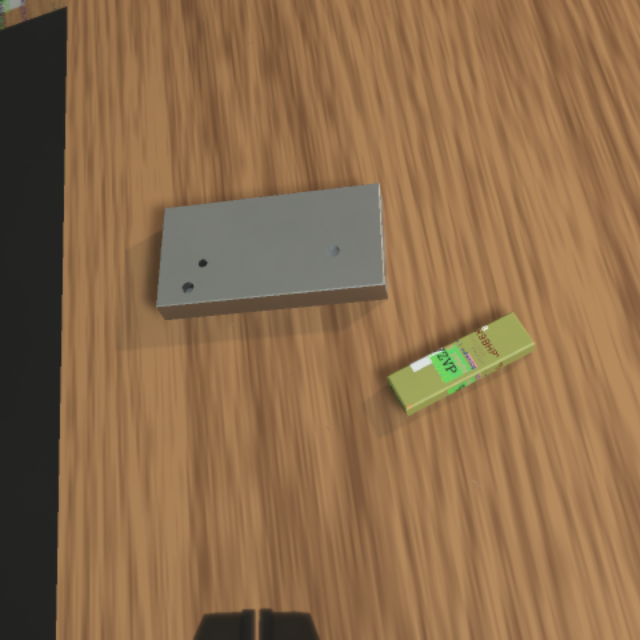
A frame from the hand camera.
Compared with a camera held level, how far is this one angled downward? ~61°
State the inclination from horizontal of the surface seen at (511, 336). ~0°
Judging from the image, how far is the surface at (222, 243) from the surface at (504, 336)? ~14cm
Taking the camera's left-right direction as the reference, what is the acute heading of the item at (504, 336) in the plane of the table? ~25°
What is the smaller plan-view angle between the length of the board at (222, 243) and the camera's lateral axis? ~1°
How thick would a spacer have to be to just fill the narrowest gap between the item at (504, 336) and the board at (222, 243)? ~4cm
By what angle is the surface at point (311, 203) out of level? ~0°
